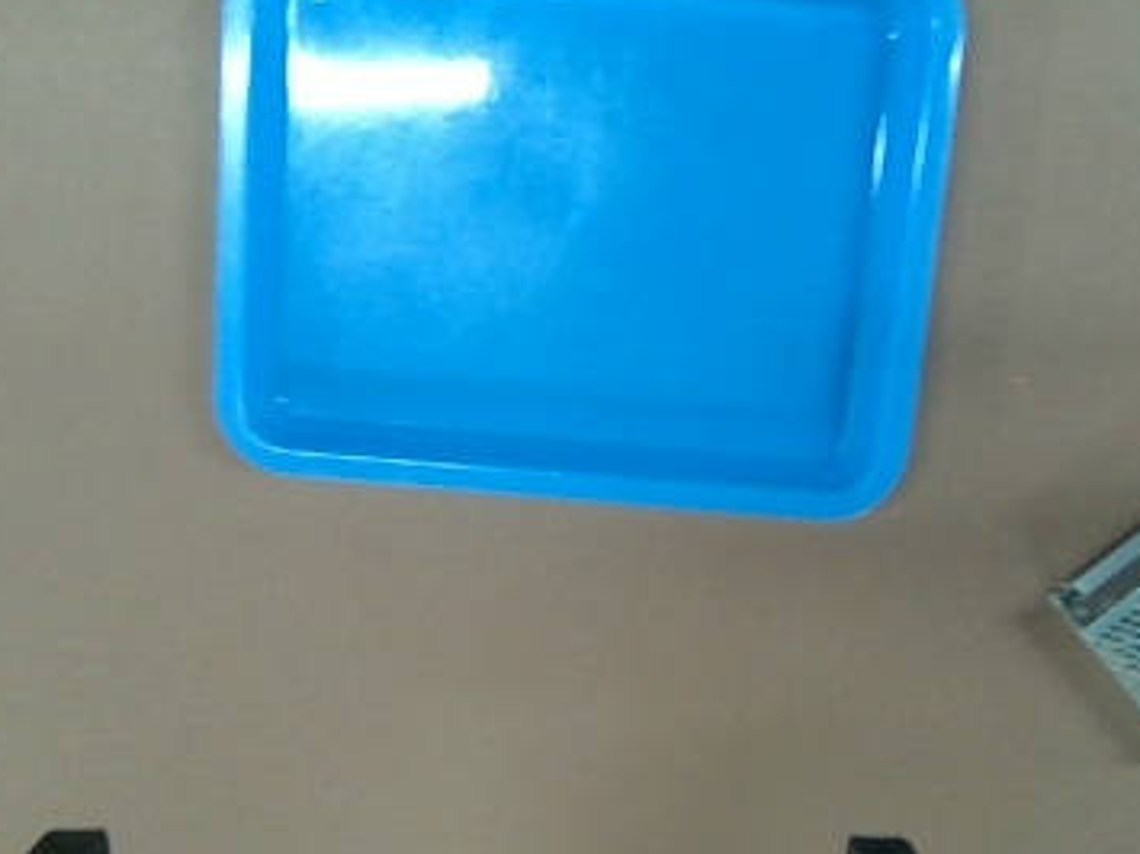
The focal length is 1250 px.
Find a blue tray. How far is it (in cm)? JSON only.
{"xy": [586, 194], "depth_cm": 60.3}
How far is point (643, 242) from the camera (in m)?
0.61
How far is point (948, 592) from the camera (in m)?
0.64
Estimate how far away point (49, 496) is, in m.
0.64
